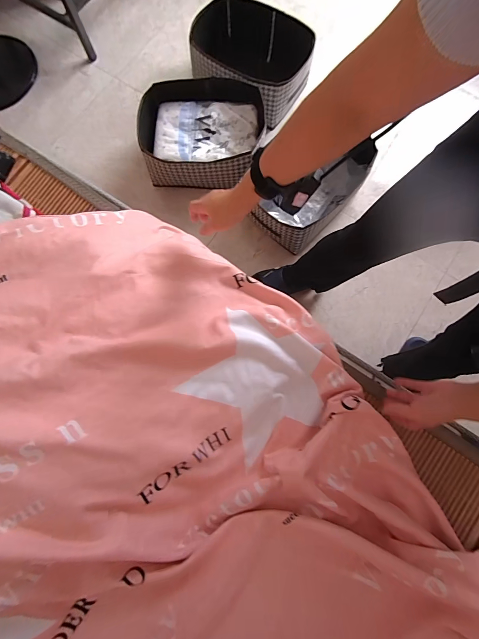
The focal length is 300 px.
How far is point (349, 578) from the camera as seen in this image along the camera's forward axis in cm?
49.0

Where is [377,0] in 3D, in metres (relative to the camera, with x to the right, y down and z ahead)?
(0.645, -1.498, 1.387)

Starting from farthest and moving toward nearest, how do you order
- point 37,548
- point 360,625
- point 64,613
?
point 360,625 → point 64,613 → point 37,548

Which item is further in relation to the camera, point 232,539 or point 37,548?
point 232,539

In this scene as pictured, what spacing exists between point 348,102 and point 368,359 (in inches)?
35.59

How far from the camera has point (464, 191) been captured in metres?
0.49

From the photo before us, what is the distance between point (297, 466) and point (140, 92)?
5.144ft

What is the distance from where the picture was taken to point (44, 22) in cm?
145.4

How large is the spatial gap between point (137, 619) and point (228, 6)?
1.79 metres

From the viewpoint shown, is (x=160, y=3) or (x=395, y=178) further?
(x=160, y=3)

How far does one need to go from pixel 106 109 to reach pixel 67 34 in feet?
1.78

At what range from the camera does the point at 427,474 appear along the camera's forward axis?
1.709 feet

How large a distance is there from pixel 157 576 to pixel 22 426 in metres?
0.28

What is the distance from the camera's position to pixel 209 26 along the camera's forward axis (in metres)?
1.19

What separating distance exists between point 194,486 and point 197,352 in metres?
0.22

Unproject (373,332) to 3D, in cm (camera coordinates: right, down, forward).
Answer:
(48.5, 4.8, 107.0)

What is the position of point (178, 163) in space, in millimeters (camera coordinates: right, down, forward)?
(-209, -536, 1017)

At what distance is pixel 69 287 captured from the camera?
45.1cm

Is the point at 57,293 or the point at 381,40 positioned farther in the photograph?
the point at 57,293

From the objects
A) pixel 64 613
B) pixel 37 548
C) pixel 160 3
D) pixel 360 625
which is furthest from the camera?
pixel 160 3

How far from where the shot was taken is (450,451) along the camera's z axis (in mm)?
543

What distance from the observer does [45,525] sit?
1.183ft

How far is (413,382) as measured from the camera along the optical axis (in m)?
0.51
